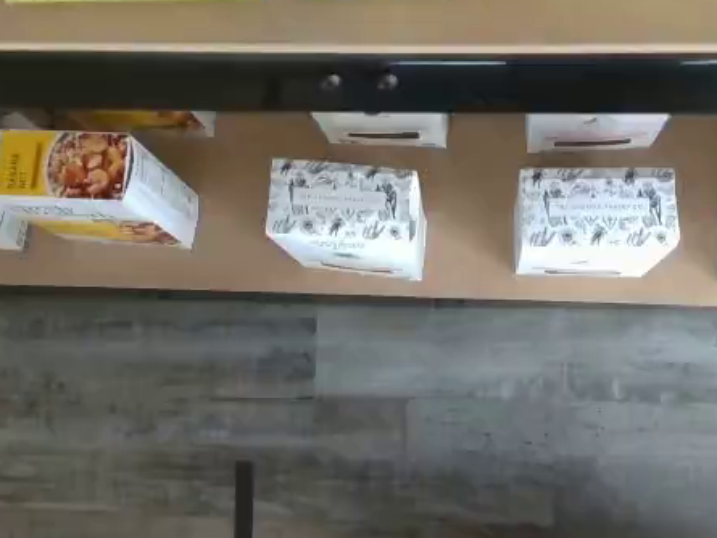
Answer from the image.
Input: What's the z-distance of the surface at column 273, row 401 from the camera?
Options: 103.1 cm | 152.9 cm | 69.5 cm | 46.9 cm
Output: 103.1 cm
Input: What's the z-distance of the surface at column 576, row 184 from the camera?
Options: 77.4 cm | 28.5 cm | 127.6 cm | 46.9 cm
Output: 77.4 cm
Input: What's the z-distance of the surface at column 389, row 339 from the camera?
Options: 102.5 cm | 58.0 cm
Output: 102.5 cm
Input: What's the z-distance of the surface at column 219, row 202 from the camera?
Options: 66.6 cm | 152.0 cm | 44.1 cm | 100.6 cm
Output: 100.6 cm
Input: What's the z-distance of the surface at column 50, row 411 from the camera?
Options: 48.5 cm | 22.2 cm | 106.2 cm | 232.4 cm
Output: 106.2 cm
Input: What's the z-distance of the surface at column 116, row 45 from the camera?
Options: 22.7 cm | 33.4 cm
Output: 33.4 cm
